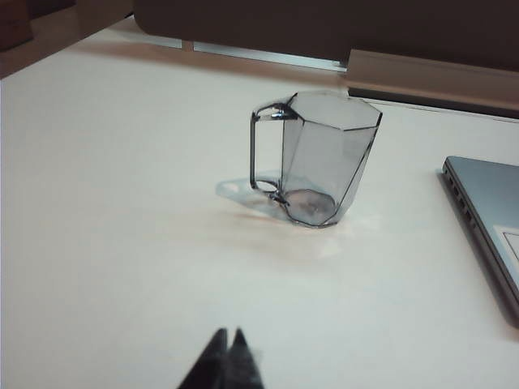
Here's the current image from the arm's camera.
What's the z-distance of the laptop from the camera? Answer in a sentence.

The depth at the laptop is 39.0 cm.

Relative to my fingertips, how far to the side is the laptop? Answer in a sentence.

Centering the tool tip on the laptop calls for a sideways translation of 23.5 cm right.

